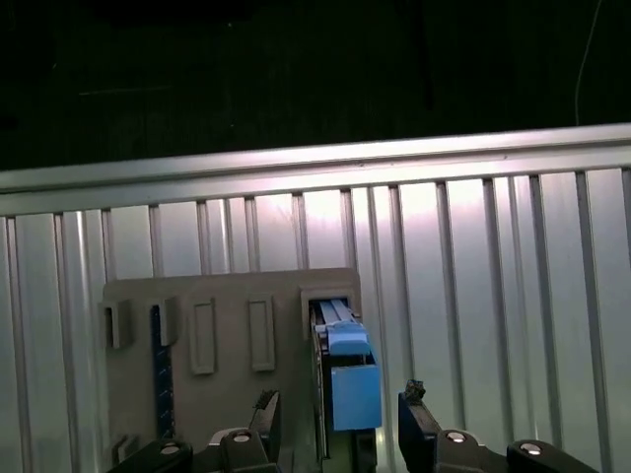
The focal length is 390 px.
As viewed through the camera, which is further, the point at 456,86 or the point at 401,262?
the point at 456,86

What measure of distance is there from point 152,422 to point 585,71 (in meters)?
1.395

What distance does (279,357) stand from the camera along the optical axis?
0.309 m

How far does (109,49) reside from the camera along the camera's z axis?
1094 millimetres

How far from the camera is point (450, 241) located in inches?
12.76

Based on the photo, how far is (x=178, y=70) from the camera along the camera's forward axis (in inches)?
43.15

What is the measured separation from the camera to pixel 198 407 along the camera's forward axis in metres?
0.309

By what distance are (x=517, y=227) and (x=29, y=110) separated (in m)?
1.287

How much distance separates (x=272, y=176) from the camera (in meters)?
0.322

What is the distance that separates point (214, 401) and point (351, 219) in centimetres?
18.3

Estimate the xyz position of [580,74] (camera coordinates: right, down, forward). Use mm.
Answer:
(779, -491, 1130)

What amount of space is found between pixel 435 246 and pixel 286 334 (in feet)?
0.462

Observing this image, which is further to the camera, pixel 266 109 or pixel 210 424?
pixel 266 109

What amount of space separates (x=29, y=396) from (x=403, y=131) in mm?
1013

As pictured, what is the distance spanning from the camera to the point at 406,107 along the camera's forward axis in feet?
3.597

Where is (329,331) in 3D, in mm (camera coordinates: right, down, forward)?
(7, 41, 179)

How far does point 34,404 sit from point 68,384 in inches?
1.27

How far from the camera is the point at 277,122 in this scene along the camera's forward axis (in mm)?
1089

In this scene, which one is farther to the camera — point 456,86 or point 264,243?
point 456,86

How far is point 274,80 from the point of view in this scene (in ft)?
3.602

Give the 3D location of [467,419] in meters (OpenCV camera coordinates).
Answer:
(0.127, 0.147, 0.321)
